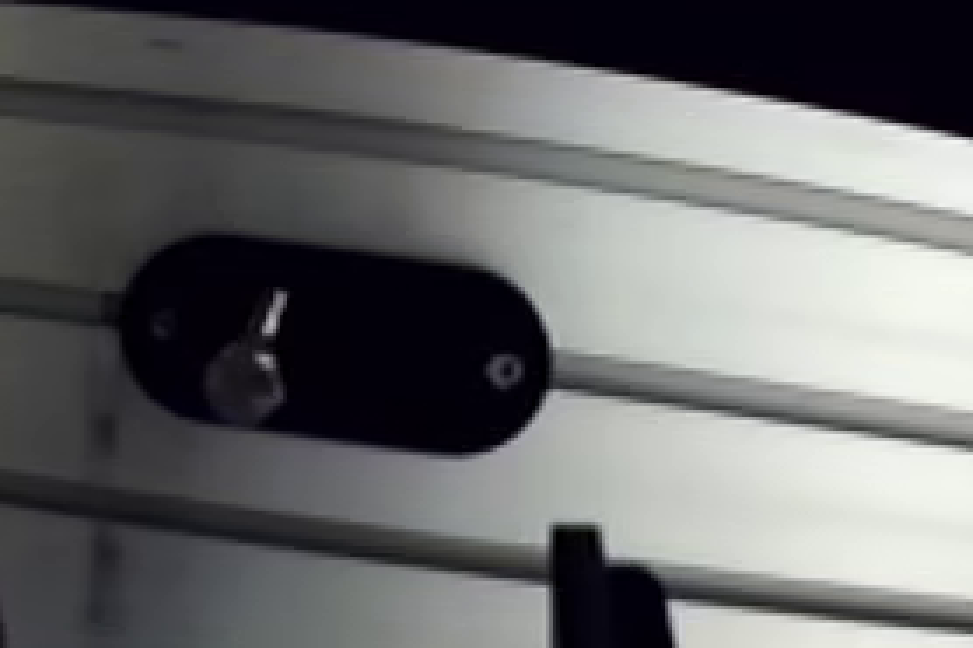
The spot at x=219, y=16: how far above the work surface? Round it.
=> 0 centimetres
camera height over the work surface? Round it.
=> 33 centimetres
